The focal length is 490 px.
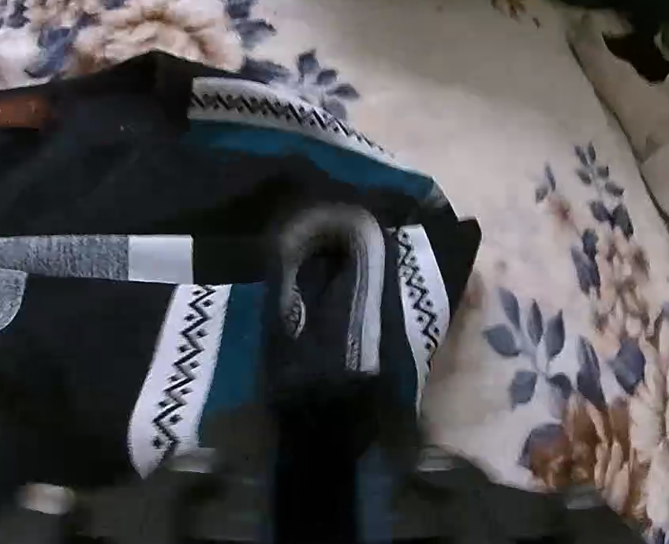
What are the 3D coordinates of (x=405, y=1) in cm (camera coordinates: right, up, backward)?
(6.0, 21.6, -34.6)

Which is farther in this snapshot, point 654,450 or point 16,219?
point 654,450

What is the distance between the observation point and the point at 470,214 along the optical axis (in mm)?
305

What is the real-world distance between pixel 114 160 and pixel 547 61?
0.380m

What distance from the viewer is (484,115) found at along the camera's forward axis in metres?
0.337

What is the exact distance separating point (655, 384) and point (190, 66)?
410mm

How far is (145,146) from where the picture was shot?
225 mm

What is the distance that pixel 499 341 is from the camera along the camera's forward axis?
286 millimetres

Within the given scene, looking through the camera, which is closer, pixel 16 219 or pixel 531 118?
pixel 16 219

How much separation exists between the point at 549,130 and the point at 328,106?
0.194m

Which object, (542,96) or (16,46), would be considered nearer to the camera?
(16,46)

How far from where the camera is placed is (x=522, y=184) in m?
0.330

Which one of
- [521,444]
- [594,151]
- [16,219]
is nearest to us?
[16,219]

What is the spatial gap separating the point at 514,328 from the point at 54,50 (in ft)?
1.093

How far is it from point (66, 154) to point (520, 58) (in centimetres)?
36.5

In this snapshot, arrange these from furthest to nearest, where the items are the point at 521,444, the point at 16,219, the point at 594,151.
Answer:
1. the point at 594,151
2. the point at 521,444
3. the point at 16,219

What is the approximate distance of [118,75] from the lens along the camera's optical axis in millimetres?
228

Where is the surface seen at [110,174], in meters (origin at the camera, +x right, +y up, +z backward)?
(-0.108, 0.046, -0.215)

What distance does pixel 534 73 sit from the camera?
0.378 m

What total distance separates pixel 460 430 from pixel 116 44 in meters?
0.306

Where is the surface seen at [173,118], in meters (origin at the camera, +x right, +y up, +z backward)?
(-0.083, 0.079, -0.233)

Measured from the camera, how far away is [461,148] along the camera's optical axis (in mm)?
319

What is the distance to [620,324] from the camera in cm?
33.1
